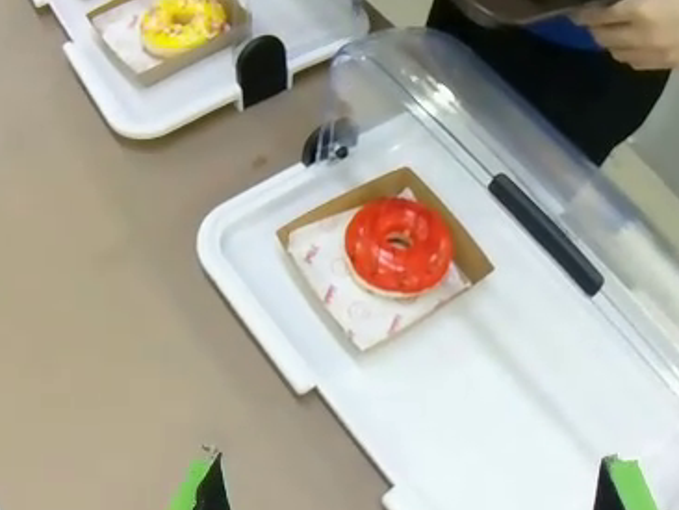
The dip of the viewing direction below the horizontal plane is 59°.
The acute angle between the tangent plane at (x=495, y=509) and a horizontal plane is 1°.
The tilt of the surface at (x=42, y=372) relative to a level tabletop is 0°.
